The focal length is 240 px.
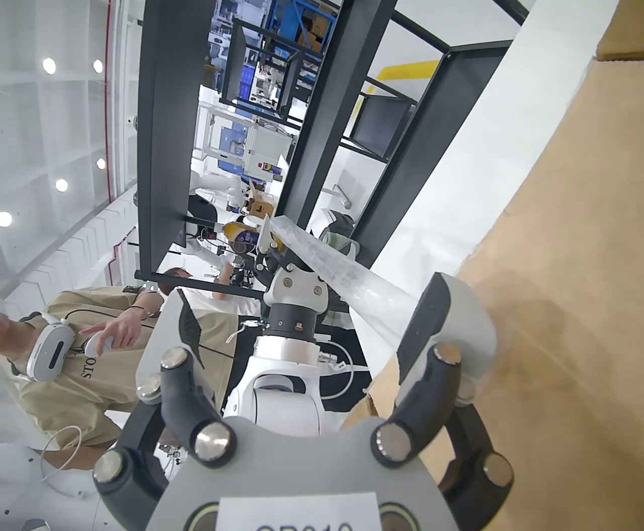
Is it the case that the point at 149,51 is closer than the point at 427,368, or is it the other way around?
the point at 427,368

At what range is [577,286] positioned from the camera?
0.295 ft

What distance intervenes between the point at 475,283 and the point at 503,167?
24.2 centimetres

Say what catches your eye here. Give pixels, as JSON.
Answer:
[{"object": "clear plastic strip", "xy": [352, 277]}]

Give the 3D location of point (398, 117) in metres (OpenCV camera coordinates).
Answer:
(0.454, -0.836, 1.344)

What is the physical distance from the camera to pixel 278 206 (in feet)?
2.77

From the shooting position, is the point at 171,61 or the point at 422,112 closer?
the point at 171,61

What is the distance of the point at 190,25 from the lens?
0.46 metres

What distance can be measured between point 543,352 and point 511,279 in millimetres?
33

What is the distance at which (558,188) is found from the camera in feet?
0.33

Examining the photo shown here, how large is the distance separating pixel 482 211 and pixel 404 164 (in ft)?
1.89

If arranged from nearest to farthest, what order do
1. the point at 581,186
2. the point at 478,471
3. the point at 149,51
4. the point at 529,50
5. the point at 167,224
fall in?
the point at 478,471 → the point at 581,186 → the point at 529,50 → the point at 149,51 → the point at 167,224

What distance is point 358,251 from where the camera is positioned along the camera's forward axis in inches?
37.27

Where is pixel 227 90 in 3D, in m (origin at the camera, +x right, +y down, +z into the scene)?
(-0.434, -0.835, 1.118)

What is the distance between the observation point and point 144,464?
6.6 cm

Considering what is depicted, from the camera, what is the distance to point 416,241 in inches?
15.86

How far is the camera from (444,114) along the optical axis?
676 millimetres

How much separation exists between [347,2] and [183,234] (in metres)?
1.22
